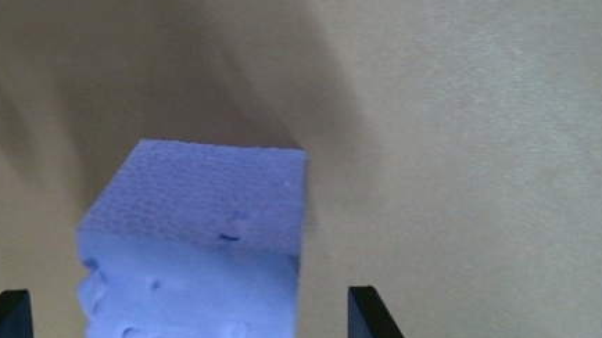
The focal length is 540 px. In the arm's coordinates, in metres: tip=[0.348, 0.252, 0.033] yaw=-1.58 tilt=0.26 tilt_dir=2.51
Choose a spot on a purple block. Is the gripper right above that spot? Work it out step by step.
Purple block: pixel (196, 287)
Going straight down, the gripper lands at: (191, 297)
Offset right in the image ≈ 0.006 m
Offset up in the image ≈ 0.020 m
Image right, in the arm's axes = (cos(yaw), sin(yaw)) = (cos(-1.58), sin(-1.58)) = (-0.009, -1.000)
Image up, in the arm's axes = (-sin(yaw), cos(yaw)) = (1.000, -0.009)
Move = offset right × image right + offset up × image up = 0.006 × (-0.009, -1.000) + 0.020 × (1.000, -0.009) = (0.020, -0.006) m
Target = tip + move = (0.348, 0.252) + (0.020, -0.006) = (0.368, 0.246) m
Length of the move = √(0.020² + (-0.006)²) = 0.021 m
Lined up (within 0.02 m)? 0.021 ≥ 0.02, so no
